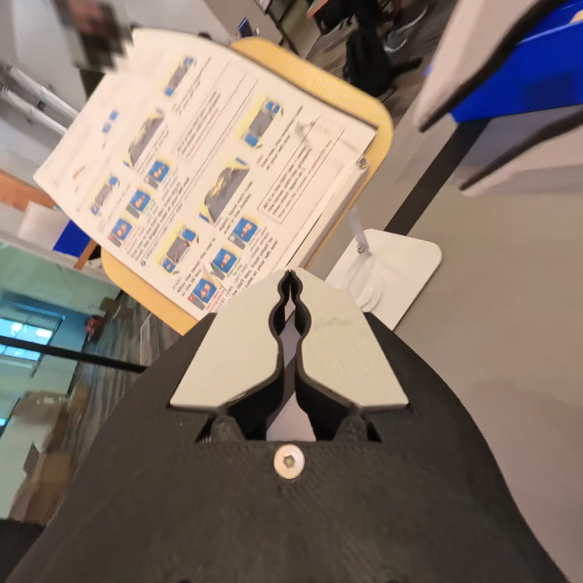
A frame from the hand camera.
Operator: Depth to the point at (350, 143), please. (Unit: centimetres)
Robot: That's 26.6 cm.
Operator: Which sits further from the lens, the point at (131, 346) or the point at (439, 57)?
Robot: That's the point at (131, 346).
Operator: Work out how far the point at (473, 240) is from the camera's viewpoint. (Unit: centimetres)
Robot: 31.5 cm or so.
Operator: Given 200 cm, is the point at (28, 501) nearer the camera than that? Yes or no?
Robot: no
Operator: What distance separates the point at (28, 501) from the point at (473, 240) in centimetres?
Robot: Just about 517.9 cm.
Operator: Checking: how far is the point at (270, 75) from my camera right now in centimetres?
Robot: Looks like 28.2 cm.
